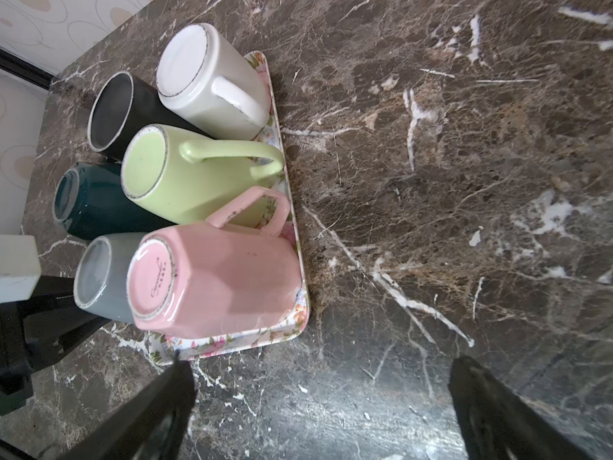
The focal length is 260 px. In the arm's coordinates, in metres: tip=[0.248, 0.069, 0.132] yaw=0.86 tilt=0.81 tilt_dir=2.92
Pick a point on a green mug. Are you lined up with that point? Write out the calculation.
Green mug: at (184, 173)
Going straight down, the gripper lands at: (395, 328)
Error right in the picture ≈ -0.129 m
Error up in the picture ≈ 0.105 m
Picture right, in the arm's axes = (cos(yaw), sin(yaw)) = (cos(0.86), sin(0.86)) = (0.652, 0.758)
Picture up, in the arm's axes = (-sin(yaw), cos(yaw)) = (-0.758, 0.652)
Move = error right × picture right + error up × picture up = -0.129 × (0.652, 0.758) + 0.105 × (-0.758, 0.652) = (-0.164, -0.029) m
Goal = tip + move = (0.248, 0.069) + (-0.164, -0.029) = (0.084, 0.040) m
Length of the move = √((-0.164)² + (-0.029)²) = 0.167 m
Lined up (within 0.02 m)? 0.167 ≥ 0.02, so no
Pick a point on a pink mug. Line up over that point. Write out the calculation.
Pink mug: at (212, 273)
Going straight down, the gripper lands at: (395, 328)
Error right in the picture ≈ -0.085 m
Error up in the picture ≈ 0.035 m
Picture right, in the arm's axes = (cos(yaw), sin(yaw)) = (cos(0.86), sin(0.86)) = (0.652, 0.758)
Picture up, in the arm's axes = (-sin(yaw), cos(yaw)) = (-0.758, 0.652)
Move = error right × picture right + error up × picture up = -0.085 × (0.652, 0.758) + 0.035 × (-0.758, 0.652) = (-0.082, -0.042) m
Goal = tip + move = (0.248, 0.069) + (-0.082, -0.042) = (0.166, 0.027) m
Length of the move = √((-0.082)² + (-0.042)²) = 0.092 m
Lined up to begin with (within 0.02 m)? 0.092 ≥ 0.02, so no
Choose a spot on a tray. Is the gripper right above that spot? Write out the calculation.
Tray: at (163, 344)
Going straight down, the gripper lands at: (395, 328)
Error right in the picture ≈ -0.263 m
Error up in the picture ≈ -0.032 m
Picture right, in the arm's axes = (cos(yaw), sin(yaw)) = (cos(0.86), sin(0.86)) = (0.652, 0.758)
Picture up, in the arm's axes = (-sin(yaw), cos(yaw)) = (-0.758, 0.652)
Move = error right × picture right + error up × picture up = -0.263 × (0.652, 0.758) + (-0.032) × (-0.758, 0.652) = (-0.147, -0.220) m
Goal = tip + move = (0.248, 0.069) + (-0.147, -0.220) = (0.101, -0.151) m
Length of the move = √((-0.147)² + (-0.220)²) = 0.265 m
Lined up (within 0.02 m)? 0.265 ≥ 0.02, so no
